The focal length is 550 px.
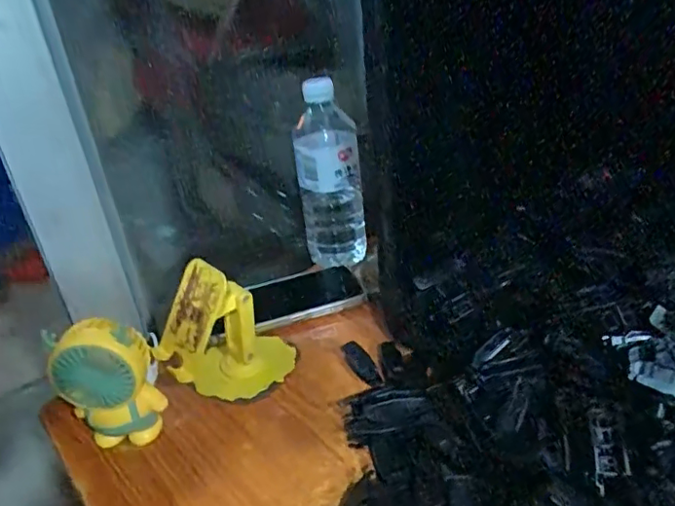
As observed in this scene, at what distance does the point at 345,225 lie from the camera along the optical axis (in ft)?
2.065

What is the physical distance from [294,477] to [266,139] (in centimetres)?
37.8

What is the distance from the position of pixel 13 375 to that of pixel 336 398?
1.388 metres

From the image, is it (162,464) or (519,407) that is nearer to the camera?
(519,407)

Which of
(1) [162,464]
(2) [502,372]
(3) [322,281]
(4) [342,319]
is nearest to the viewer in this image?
(2) [502,372]

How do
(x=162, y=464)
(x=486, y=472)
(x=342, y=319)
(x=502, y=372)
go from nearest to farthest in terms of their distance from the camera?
(x=486, y=472) < (x=502, y=372) < (x=162, y=464) < (x=342, y=319)

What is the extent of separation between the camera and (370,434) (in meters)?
0.410

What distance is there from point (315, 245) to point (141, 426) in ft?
0.964

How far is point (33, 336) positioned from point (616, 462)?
5.176 ft

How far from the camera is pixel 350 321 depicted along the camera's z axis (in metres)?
0.547

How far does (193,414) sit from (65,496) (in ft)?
3.344

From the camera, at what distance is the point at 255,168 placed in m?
0.703

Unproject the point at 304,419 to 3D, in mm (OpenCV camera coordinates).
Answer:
(-27, 135, 443)

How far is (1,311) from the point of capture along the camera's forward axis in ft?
5.096

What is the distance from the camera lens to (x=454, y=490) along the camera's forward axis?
13.03 inches

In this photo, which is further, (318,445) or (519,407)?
(318,445)

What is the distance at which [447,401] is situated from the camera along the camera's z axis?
0.390 meters

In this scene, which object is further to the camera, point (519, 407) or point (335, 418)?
point (335, 418)

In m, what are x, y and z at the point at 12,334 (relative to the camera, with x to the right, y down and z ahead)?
(-0.913, 0.228, 1.539)

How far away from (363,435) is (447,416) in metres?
0.070

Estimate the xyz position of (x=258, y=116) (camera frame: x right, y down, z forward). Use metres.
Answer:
(-0.078, -0.136, 0.544)

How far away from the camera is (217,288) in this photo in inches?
17.24

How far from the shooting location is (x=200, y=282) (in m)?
0.448
